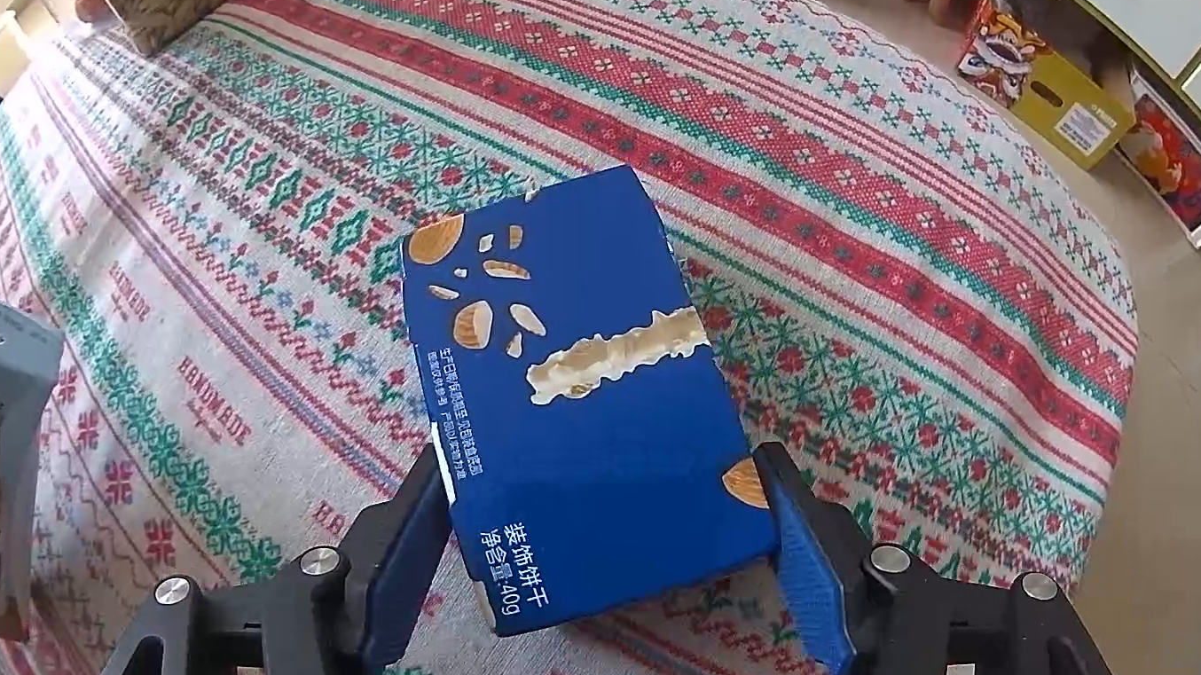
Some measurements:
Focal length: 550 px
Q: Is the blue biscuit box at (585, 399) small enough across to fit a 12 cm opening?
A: Yes.
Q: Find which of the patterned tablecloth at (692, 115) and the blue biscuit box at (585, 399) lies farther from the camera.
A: The patterned tablecloth.
